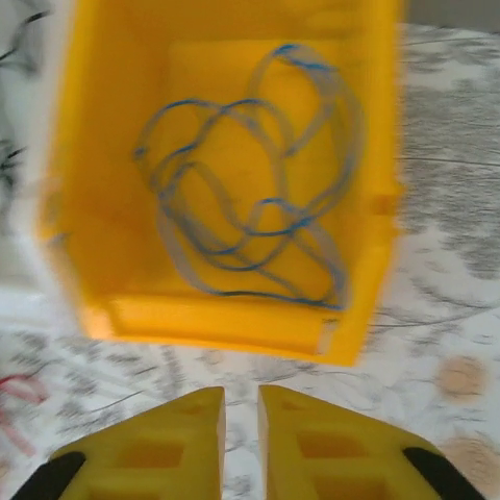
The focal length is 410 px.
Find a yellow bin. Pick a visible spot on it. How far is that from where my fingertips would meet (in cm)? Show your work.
Where the fingertips would meet: pixel (241, 404), depth ≈ 9.3 cm
Yellow bin: pixel (214, 318), depth ≈ 16.6 cm
Ahead = object depth - fingertip depth = 16.6 - 9.3 = 7.3 cm
Right of the fingertips ≈ -1.0 cm
Down from the fingertips ≈ -0.8 cm
Distance = √(ahead² + right² + down²) = √(7.3² + (-1.0)² + (-0.8)²) = 7.4 cm
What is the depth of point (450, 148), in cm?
20.4
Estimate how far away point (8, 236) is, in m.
0.232
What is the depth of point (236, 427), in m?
0.199
